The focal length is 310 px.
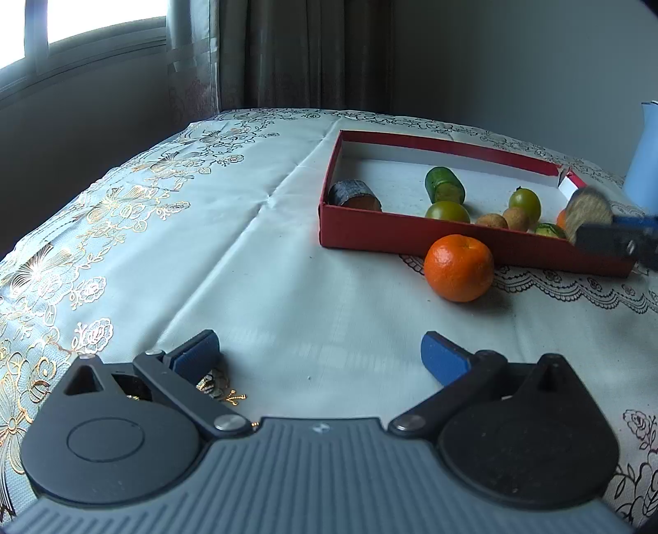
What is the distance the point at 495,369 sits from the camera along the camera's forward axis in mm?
80

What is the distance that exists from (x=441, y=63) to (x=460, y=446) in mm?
1340

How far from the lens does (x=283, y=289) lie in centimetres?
18.7

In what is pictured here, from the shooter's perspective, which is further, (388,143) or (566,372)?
(388,143)

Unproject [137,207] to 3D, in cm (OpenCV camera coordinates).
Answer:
(-18.8, -5.5, 27.1)

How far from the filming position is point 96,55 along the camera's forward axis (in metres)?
0.467

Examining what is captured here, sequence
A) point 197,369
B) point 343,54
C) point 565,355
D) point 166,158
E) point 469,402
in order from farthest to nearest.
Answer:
point 343,54
point 166,158
point 565,355
point 197,369
point 469,402

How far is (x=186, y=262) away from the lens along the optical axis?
205 mm

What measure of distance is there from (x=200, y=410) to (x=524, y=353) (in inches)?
6.63

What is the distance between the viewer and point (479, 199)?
283mm

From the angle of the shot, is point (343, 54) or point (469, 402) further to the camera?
point (343, 54)

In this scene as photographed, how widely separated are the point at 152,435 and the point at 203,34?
0.789 m

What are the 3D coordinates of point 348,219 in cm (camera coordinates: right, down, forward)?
(1.8, -2.7, 20.0)

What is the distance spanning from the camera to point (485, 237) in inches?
7.36

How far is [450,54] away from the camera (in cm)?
94.0

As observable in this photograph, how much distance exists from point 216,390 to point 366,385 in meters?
0.071

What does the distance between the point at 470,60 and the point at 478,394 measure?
4.236 feet

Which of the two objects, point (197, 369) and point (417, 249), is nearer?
point (197, 369)

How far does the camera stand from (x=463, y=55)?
0.910 m

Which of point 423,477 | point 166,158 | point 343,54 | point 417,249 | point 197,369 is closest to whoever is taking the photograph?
point 423,477

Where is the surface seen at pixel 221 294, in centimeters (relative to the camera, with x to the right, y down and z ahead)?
(-6.2, 2.1, 18.2)

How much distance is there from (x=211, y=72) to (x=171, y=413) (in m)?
0.751

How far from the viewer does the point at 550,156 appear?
48.1 centimetres
